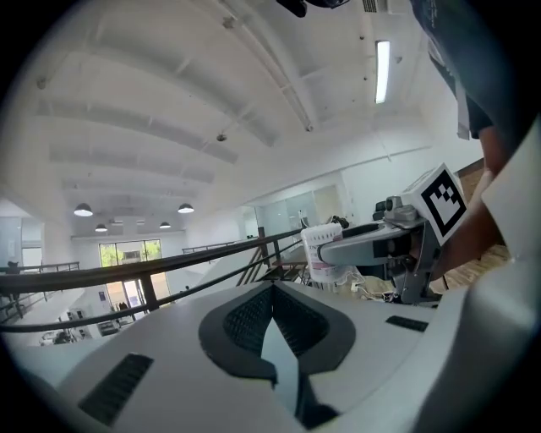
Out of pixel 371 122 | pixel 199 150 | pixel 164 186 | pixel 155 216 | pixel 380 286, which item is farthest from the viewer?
pixel 155 216

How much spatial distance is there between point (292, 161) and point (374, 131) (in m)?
2.12

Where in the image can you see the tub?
(316,240)

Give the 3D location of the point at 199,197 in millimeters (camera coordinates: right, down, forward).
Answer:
(-3127, -909, 5196)

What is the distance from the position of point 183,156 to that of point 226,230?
281.9cm

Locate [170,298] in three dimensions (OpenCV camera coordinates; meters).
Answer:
(-0.564, 0.460, 0.543)

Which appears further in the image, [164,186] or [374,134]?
[164,186]

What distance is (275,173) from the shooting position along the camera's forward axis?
3.36m

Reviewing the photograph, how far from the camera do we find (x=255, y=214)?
555.3cm

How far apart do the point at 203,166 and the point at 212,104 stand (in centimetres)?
240.1

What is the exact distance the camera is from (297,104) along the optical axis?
6.435 feet

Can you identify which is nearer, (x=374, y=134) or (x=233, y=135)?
(x=374, y=134)

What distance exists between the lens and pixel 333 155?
2576 millimetres

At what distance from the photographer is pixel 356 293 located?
4.869 ft

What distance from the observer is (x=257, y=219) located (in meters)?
5.51

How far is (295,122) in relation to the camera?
2.66 meters

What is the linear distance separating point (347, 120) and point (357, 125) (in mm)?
261

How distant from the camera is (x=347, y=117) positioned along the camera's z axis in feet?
7.61
